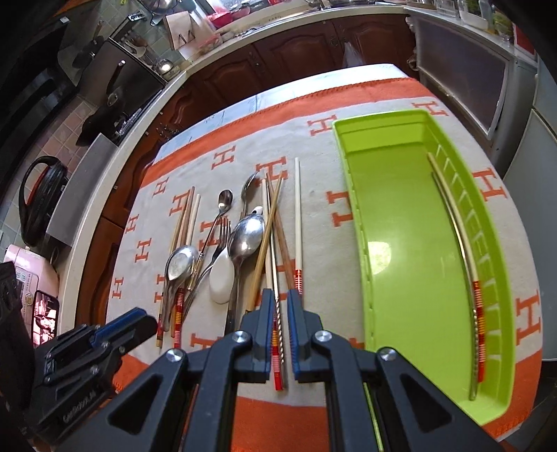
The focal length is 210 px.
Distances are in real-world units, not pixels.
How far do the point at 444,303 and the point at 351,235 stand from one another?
10.9 centimetres

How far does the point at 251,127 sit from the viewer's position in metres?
0.347

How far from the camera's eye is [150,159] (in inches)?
22.78

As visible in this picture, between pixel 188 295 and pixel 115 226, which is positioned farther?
pixel 115 226

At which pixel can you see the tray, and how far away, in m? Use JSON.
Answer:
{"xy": [393, 208], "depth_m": 0.185}

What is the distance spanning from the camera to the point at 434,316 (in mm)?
132

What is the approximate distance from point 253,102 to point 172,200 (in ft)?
0.918

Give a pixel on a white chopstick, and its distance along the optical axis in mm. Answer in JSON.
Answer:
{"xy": [462, 225], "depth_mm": 143}

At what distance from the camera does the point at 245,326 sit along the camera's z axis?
88 millimetres

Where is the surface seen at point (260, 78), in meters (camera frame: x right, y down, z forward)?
(-0.093, -0.766, 0.805)

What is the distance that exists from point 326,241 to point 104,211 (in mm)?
554

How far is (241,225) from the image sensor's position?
233 mm

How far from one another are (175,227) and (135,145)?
1.422 feet

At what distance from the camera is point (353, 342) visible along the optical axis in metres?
0.154

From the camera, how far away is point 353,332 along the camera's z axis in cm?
15.8

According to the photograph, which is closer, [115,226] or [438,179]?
[438,179]

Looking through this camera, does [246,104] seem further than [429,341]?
Yes

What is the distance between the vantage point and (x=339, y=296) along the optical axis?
0.176 metres

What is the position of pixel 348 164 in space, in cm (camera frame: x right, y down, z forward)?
(7.9, -8.6, 22.6)
